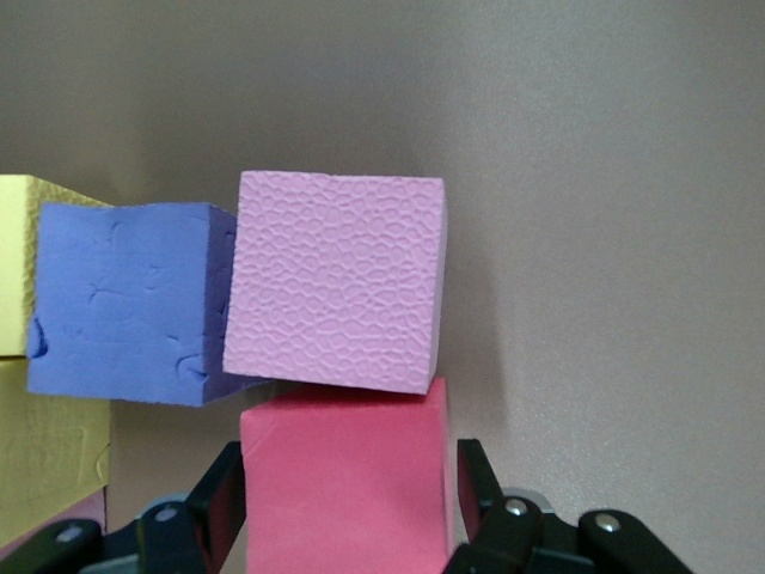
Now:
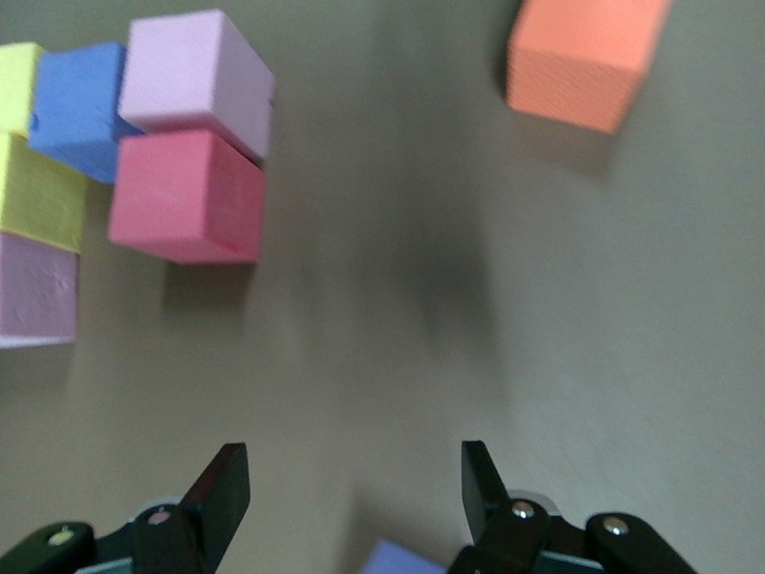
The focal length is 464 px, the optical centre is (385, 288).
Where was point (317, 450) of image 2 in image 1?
out of view
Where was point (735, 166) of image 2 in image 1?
out of view
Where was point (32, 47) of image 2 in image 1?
[27, 183]
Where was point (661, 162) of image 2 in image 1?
out of view
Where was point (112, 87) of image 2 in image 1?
[201, 299]
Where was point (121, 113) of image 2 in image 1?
[228, 366]
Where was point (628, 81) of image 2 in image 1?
out of view
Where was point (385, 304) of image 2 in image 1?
out of view
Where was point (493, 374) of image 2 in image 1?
out of view
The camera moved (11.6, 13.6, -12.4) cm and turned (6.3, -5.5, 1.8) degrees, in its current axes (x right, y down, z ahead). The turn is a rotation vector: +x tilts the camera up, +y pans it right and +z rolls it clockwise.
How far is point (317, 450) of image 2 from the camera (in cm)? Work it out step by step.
Same point in image 1: out of view, so can't triangulate
Depth ~ 26.6 cm
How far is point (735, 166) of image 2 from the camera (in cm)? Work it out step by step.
Same point in image 1: out of view, so can't triangulate
Depth ~ 23.9 cm
